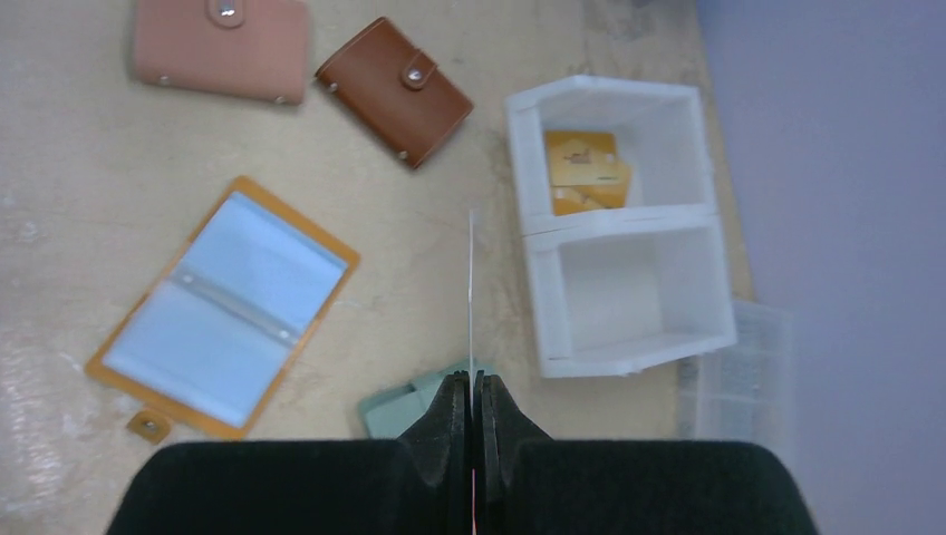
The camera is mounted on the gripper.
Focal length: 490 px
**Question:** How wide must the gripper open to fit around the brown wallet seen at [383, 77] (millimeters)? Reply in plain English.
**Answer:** To grasp the brown wallet seen at [383, 77], the gripper must open about 104 millimeters.

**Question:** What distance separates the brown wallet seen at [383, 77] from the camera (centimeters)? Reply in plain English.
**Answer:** The brown wallet seen at [383, 77] is at a depth of 38.1 centimeters.

